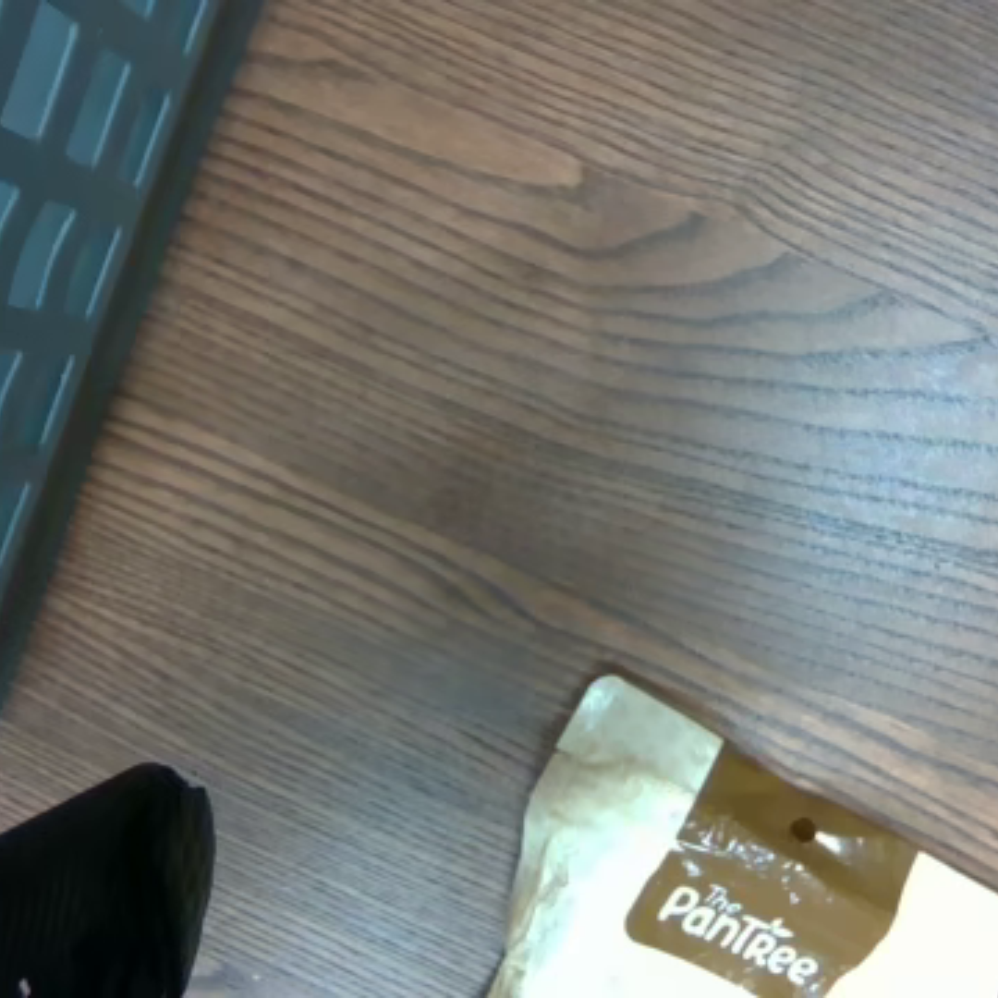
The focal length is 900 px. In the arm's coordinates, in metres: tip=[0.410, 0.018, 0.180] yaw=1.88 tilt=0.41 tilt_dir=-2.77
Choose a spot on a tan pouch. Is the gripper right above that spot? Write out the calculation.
Tan pouch: at (708, 885)
Spot straight below the gripper: (643, 583)
Gap right in the image ≈ 0.021 m
Gap up in the image ≈ -0.090 m
Image right, in the arm's axes = (cos(yaw), sin(yaw)) = (cos(1.88), sin(1.88)) = (-0.304, 0.953)
Image up, in the arm's axes = (-sin(yaw), cos(yaw)) = (-0.953, -0.304)
Move = gap right * image right + gap up * image up = 0.021 * (-0.304, 0.953) + (-0.090) * (-0.953, -0.304) = (0.079, 0.047) m
Target = tip + move = (0.410, 0.018) + (0.079, 0.047) = (0.489, 0.065) m
Length of the move = sqrt(0.079^2 + 0.047^2) = 0.092 m
Lined up (within 0.02 m)? 0.092 >= 0.02, so no
